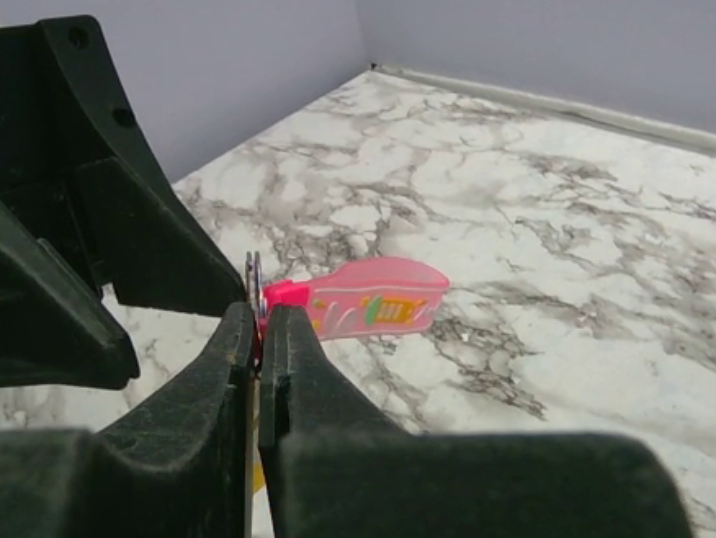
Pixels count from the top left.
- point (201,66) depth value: 32.0 inches
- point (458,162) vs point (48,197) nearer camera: point (48,197)
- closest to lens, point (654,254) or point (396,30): point (654,254)
